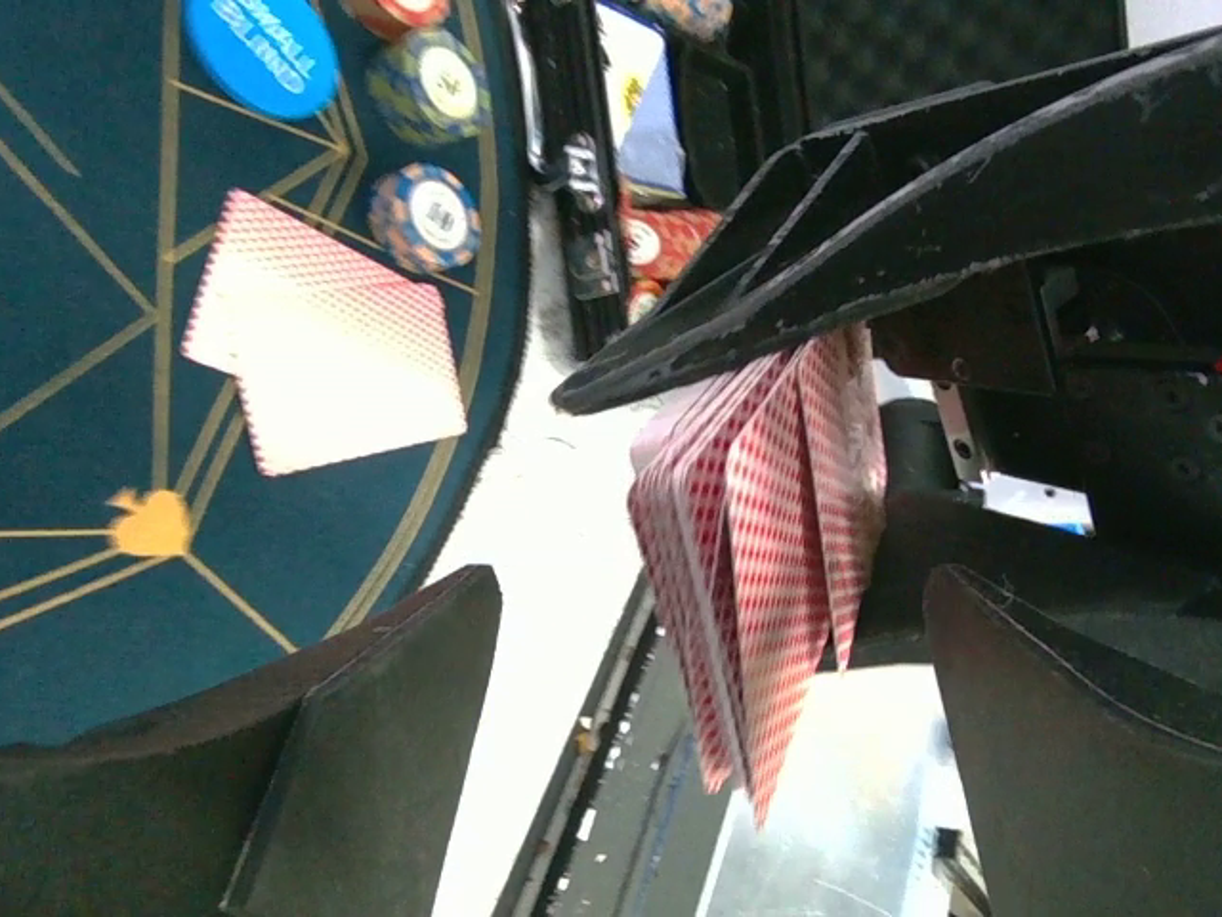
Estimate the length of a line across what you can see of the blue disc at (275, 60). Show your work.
Real size ≈ 4.7 cm
Opposite edges: (199, 60), (337, 60)
Size in pixels = 337 − 199 = 138 px
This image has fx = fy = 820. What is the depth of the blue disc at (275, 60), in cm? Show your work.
Depth = focal length × real size ÷ size in pixels = 820 × 4.7 ÷ 138 = 27.9 cm
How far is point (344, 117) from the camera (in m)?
0.314
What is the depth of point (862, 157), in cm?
16.2
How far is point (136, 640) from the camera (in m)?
0.247
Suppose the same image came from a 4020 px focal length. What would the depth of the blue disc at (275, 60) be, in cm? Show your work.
Depth = focal length × real size ÷ size in pixels = 4020 × 4.7 ÷ 138 = 136.9 cm
